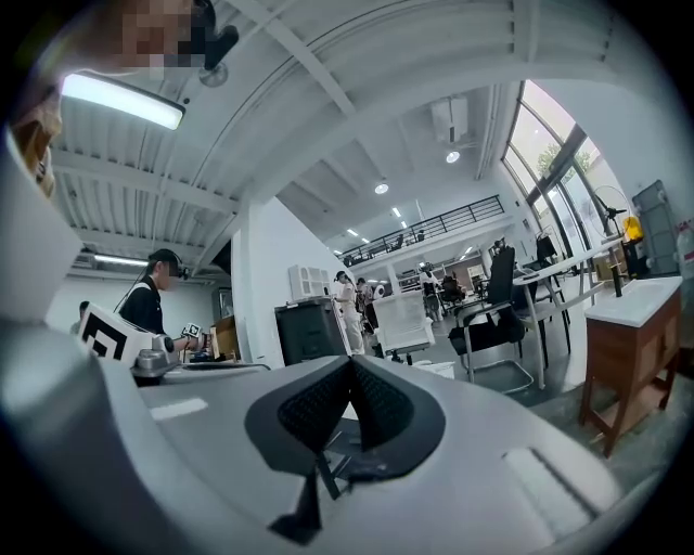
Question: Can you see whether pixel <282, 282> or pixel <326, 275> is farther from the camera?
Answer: pixel <326, 275>

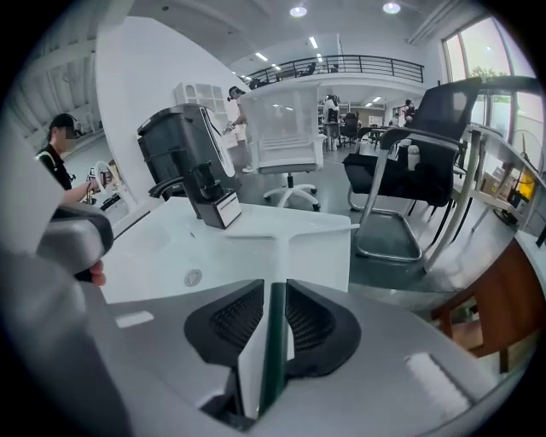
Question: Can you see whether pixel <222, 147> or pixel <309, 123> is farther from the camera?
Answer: pixel <222, 147>

